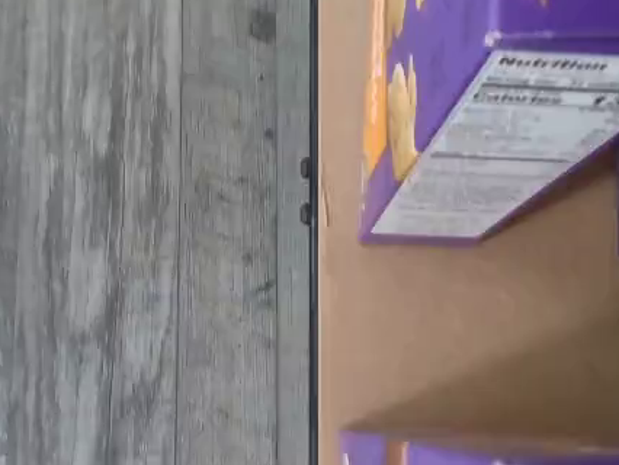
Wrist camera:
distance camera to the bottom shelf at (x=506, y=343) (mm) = 349
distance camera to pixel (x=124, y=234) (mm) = 416
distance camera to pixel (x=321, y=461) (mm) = 337
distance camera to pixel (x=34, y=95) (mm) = 427
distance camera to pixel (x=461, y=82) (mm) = 181
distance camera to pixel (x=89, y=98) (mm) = 429
